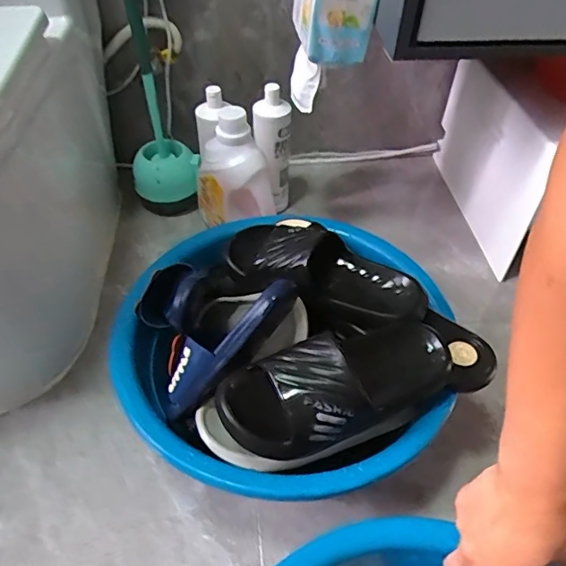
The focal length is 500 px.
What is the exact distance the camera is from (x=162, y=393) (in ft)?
2.761

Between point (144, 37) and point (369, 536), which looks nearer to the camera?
point (369, 536)

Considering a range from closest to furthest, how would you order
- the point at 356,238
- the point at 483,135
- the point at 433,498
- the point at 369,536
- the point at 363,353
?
the point at 369,536 → the point at 363,353 → the point at 433,498 → the point at 356,238 → the point at 483,135

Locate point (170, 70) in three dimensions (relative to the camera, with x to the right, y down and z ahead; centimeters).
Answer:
(-23.4, -44.3, 105.1)

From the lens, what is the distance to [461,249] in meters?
1.013

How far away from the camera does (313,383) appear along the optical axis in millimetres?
521

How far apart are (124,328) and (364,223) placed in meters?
0.694

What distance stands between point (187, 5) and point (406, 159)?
0.605 m

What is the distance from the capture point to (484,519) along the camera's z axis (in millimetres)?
389

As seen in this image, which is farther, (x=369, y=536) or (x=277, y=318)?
(x=277, y=318)

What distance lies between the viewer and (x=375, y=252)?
79.5cm

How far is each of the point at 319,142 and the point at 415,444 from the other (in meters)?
0.830

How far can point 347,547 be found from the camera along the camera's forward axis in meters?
0.498

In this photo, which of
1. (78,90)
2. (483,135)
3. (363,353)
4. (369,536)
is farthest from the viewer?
(483,135)

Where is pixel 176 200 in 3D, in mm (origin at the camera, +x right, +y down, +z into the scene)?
(-231, -180, 1098)

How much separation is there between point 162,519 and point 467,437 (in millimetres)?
451

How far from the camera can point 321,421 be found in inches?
20.12

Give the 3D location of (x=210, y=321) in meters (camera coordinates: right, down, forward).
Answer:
(-0.104, 0.056, 0.721)

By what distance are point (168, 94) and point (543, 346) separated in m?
0.999

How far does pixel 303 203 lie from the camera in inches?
46.25

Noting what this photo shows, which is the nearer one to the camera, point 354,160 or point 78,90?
point 78,90

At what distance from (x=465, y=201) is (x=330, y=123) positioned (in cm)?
36.0

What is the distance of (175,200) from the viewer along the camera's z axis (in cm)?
109.6
